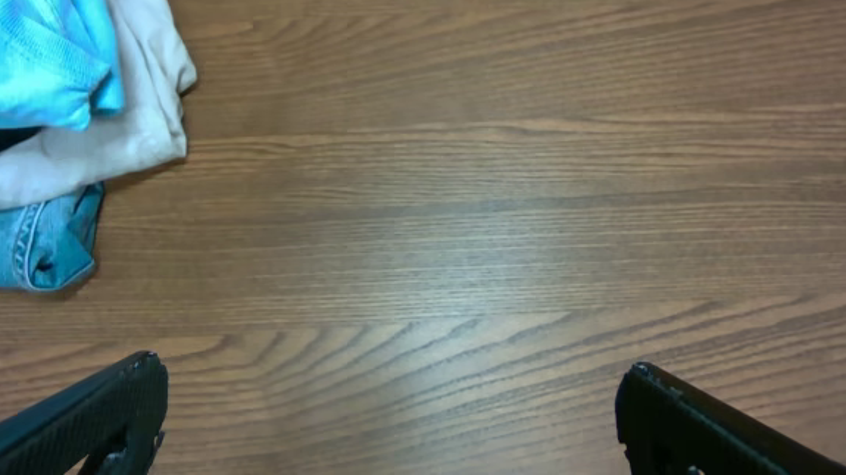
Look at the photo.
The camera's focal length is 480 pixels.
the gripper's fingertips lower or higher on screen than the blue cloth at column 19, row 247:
lower
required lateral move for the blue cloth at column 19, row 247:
left
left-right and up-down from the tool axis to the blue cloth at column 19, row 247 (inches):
left 10.0 and down 3.6
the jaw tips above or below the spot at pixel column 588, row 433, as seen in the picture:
above
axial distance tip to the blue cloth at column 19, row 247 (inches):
8.1
